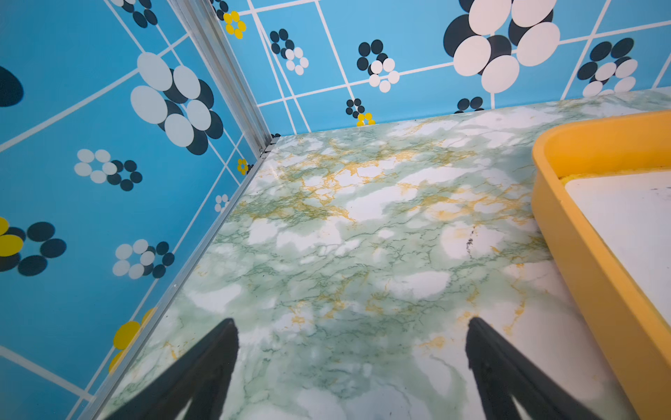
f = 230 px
> To get the orange box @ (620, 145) straight ahead of the gripper, up or down in its camera view? Tell me briefly.
Shift up, then it points at the orange box.
> What forward distance along the tool axis separates the fingertips from the orange box? Tell me briefly.
It's 15.0 cm.
> left or right for the orange box
Tell me briefly.
For the orange box, it's right.
